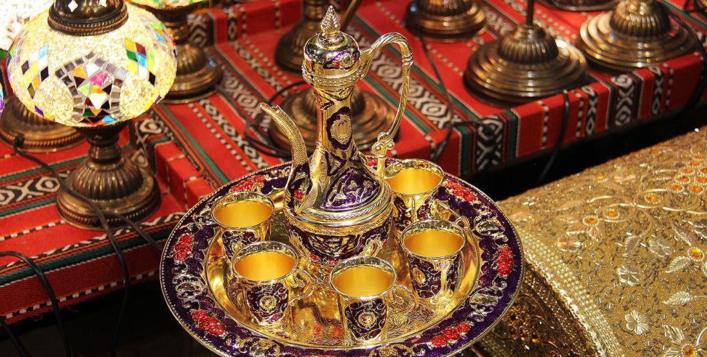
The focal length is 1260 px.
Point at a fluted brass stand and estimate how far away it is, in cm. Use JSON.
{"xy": [108, 183], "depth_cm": 136.2}
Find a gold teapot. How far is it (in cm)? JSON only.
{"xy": [336, 163], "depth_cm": 106.5}
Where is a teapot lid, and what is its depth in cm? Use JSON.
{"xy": [331, 56], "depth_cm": 101.3}
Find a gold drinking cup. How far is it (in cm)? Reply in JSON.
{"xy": [363, 297], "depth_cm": 100.6}
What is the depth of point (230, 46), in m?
1.716
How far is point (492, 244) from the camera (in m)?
1.120
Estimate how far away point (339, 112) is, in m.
1.047
